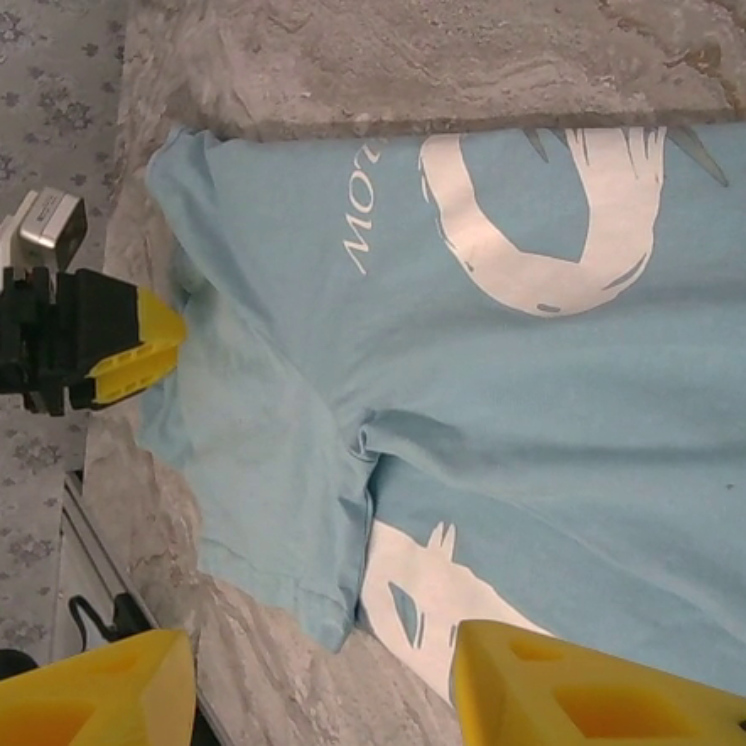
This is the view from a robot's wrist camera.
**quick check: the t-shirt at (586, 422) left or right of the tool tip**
Right.

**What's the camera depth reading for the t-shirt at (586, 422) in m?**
0.204 m.

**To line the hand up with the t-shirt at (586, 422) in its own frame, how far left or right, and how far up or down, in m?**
0.083 m right, 0.020 m down.

